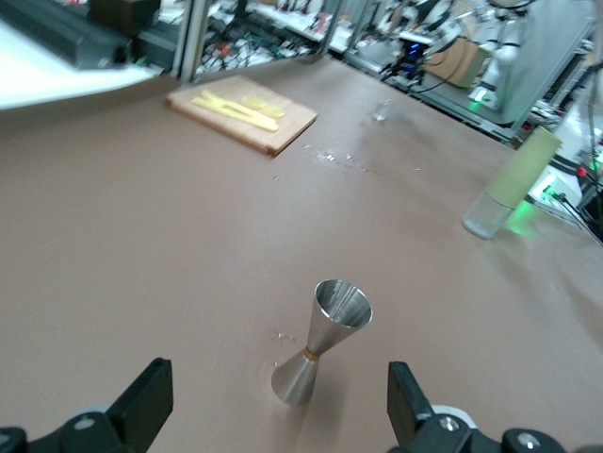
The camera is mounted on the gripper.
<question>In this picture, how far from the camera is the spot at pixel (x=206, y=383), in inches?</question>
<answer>roughly 12 in</answer>
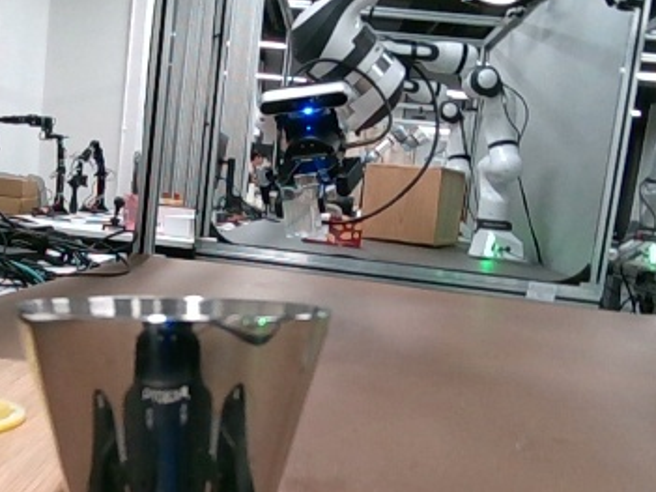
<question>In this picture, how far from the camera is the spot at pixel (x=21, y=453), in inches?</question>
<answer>roughly 15 in</answer>
